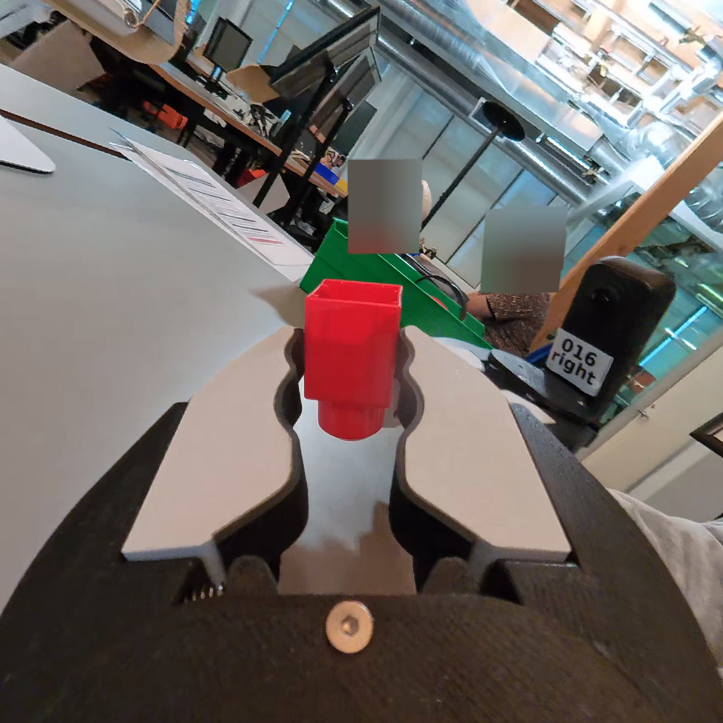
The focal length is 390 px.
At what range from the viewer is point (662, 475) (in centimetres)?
272.7

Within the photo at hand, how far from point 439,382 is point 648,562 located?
52mm

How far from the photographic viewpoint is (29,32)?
11.307 ft

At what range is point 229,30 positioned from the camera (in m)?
2.924

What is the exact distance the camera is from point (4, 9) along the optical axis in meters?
0.279

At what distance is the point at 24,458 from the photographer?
0.478 feet

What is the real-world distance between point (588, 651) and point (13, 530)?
0.163 m

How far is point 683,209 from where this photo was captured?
139.75 inches

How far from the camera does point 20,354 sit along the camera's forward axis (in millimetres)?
178

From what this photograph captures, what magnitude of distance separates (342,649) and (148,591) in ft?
0.096

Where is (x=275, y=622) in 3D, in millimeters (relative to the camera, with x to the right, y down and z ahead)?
(-11, 33, 50)

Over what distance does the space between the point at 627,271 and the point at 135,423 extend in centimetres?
27.0

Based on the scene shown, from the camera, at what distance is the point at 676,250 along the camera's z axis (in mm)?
4919

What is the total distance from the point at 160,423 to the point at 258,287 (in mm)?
373

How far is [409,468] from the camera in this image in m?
0.076

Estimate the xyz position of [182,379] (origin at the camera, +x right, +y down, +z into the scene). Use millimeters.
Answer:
(-109, 11, 237)

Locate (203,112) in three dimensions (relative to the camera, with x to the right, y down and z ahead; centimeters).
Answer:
(-87.6, -137.4, 214.5)
